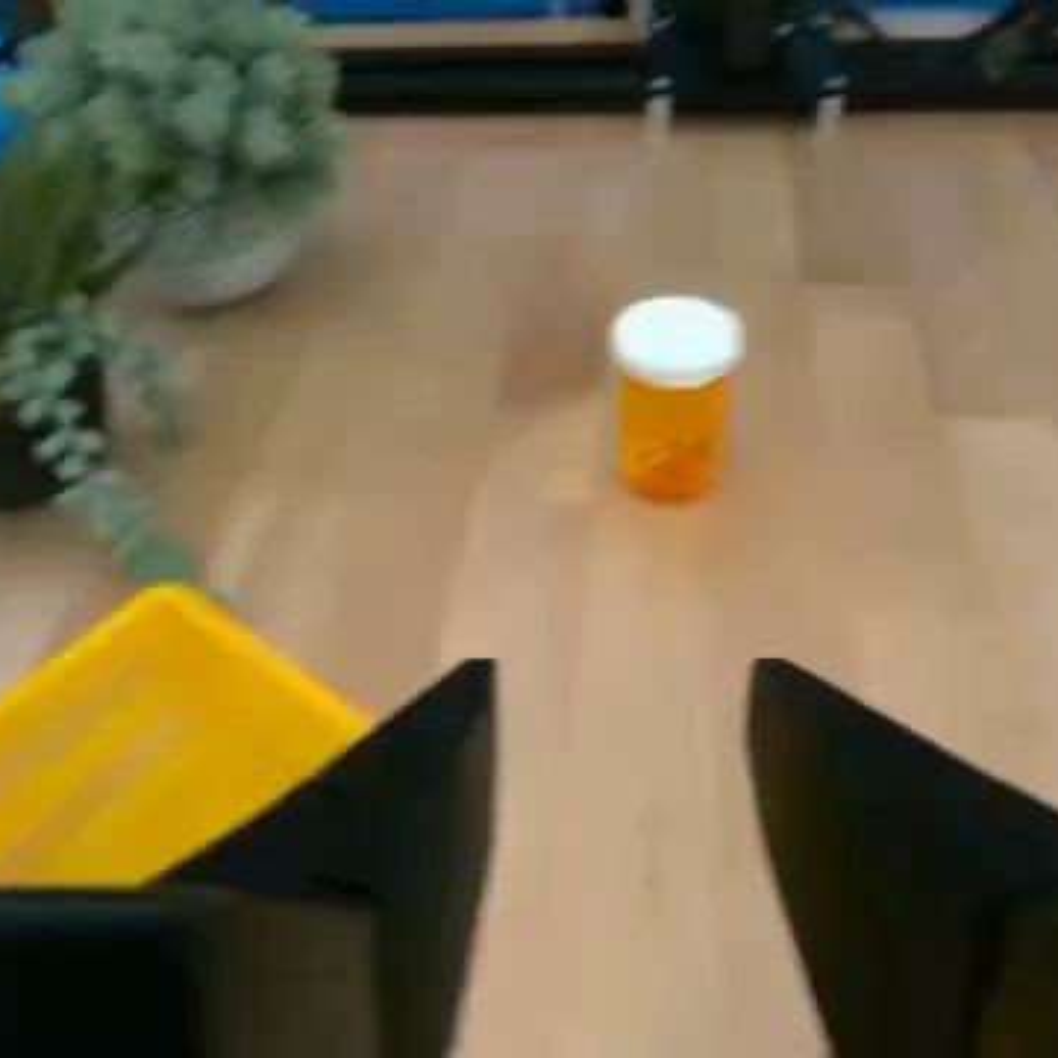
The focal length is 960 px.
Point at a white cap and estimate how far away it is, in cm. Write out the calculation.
Location: (674, 333)
Opposite edges: (612, 342), (742, 342)
Span in pixels = 742 - 612 = 130 px
True span: about 4.4 cm
Depth = focal length * true span / span in pixels = 960 * 4.4 / 130 = 32.5 cm
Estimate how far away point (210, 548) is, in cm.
36.2
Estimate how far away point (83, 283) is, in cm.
36.5
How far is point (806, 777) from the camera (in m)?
0.099
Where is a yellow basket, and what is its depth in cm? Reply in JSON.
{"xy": [166, 724], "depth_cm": 28.3}
